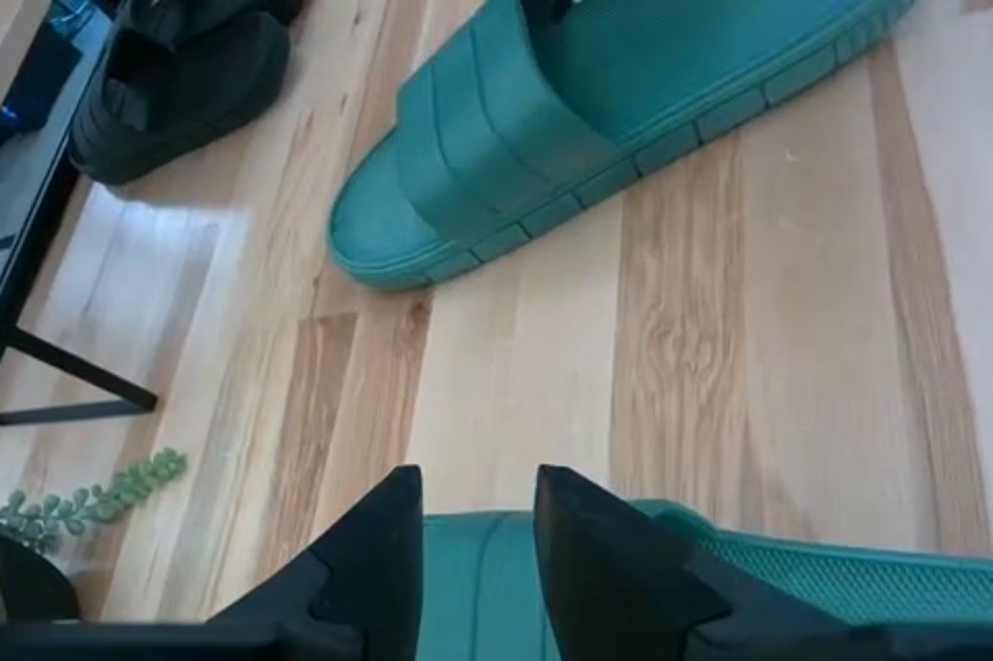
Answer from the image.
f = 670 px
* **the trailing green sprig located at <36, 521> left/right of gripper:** left
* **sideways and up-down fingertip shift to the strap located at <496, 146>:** right: 1.8 cm, up: 5.2 cm
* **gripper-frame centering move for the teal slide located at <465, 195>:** right: 0.7 cm, up: 3.2 cm
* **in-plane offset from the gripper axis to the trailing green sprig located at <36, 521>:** left: 22.1 cm, down: 14.1 cm
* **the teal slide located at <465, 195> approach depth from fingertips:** 18.8 cm
